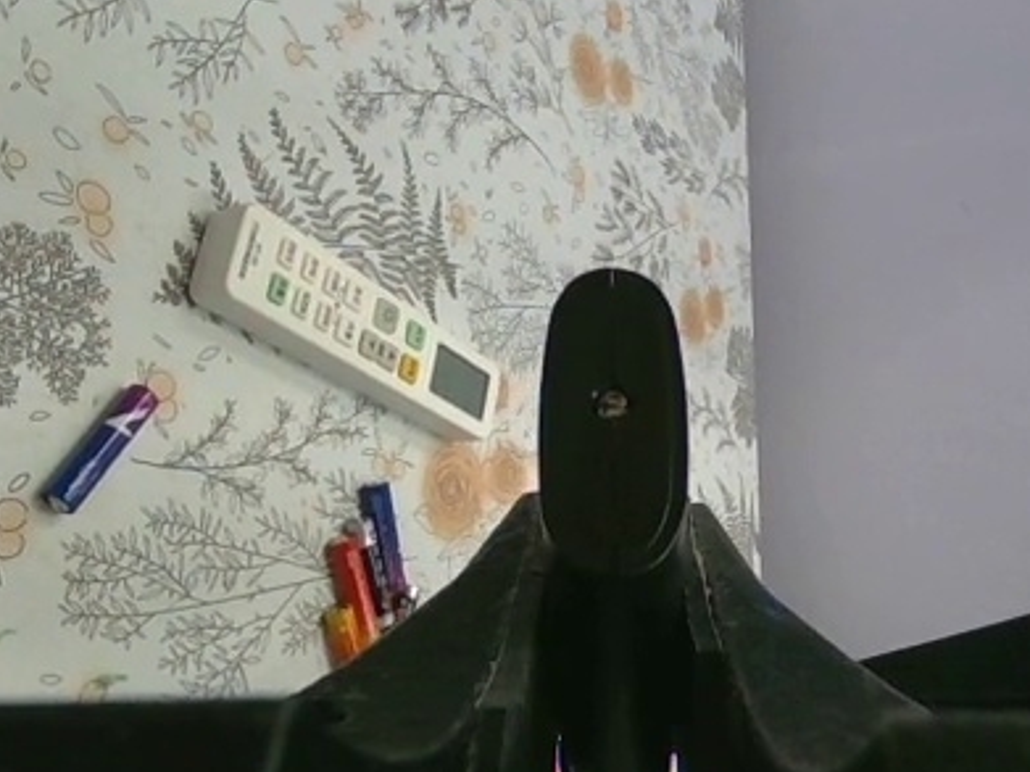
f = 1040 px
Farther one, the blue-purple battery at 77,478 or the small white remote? small white remote
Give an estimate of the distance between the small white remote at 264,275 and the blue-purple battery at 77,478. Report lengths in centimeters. 8.8
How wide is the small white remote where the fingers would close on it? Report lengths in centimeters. 3.8
